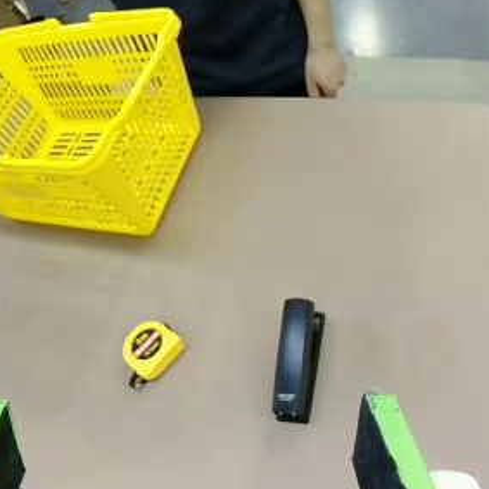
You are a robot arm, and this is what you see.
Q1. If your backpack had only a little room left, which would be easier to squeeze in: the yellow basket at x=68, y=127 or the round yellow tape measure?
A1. The round yellow tape measure.

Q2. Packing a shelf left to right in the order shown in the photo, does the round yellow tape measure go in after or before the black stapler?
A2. Before.

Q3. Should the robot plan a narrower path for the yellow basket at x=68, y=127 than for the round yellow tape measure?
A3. No.

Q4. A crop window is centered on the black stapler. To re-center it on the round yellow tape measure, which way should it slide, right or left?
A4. Left.

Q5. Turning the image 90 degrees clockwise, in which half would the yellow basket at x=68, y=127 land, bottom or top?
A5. Top.

